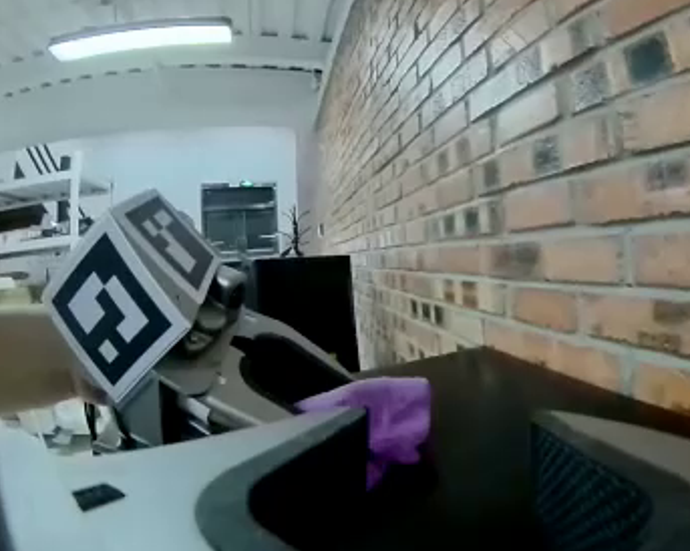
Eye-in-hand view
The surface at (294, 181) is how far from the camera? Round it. 358 cm
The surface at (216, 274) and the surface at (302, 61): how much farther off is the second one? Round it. 206 cm
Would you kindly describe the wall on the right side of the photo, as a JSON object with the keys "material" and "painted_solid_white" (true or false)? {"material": "brick", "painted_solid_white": false}
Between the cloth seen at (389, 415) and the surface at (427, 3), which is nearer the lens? The cloth seen at (389, 415)
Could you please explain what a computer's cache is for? A cache keeps frequently used data close at hand so that it can be accessed more quickly.
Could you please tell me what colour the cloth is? Purple
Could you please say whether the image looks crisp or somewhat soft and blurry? Somewhat soft and blurry
